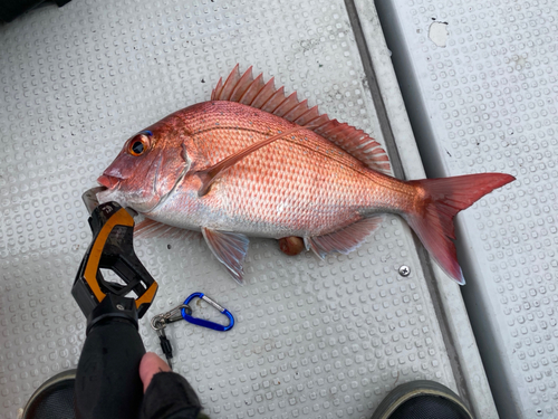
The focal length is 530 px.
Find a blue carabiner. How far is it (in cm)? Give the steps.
Location: (205, 321)
Opposite edges: (184, 303), (233, 325)
Apparent span = √((233 - 184)² + (325 - 303)²) = 54 px
Physical span ≈ 5.2 cm
Depth = focal length · physical span / apparent span = 530 · 5.2 / 54 = 51.0 cm
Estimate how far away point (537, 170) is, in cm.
55.0
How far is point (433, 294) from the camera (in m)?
0.54
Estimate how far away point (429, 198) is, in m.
0.50
